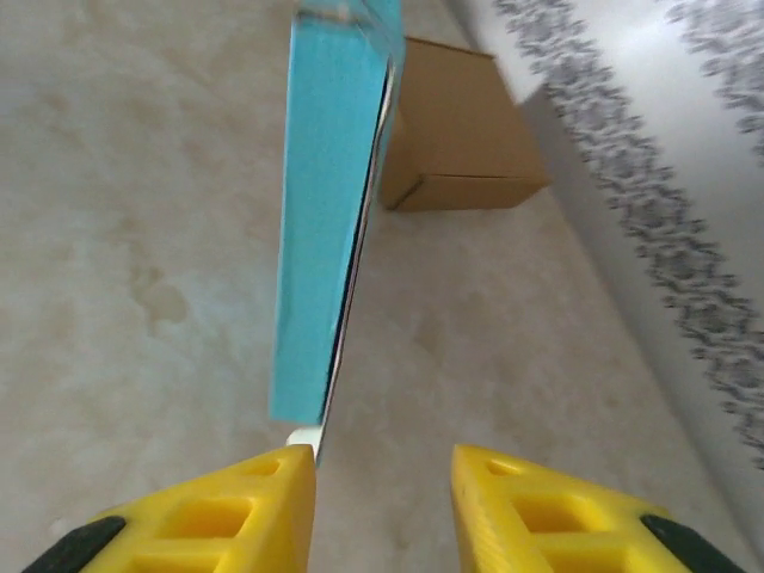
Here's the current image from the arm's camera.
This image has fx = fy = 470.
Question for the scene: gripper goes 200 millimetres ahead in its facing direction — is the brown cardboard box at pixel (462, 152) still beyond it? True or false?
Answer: True
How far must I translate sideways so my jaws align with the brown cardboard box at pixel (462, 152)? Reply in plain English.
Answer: Lining my fingers up with the brown cardboard box at pixel (462, 152) takes a sideways move of 0.069 metres to the right.
